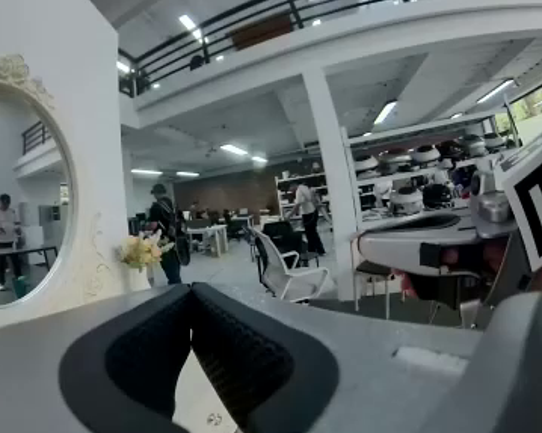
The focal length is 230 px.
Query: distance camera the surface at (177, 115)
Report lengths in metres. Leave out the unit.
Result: 2.555
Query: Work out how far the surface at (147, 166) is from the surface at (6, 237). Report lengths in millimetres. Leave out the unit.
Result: 4288
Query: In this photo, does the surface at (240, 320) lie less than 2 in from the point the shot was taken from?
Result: no
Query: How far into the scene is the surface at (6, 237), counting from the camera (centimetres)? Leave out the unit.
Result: 31.0
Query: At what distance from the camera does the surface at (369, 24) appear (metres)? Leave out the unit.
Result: 1.883
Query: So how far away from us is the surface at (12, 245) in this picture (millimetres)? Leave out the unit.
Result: 325
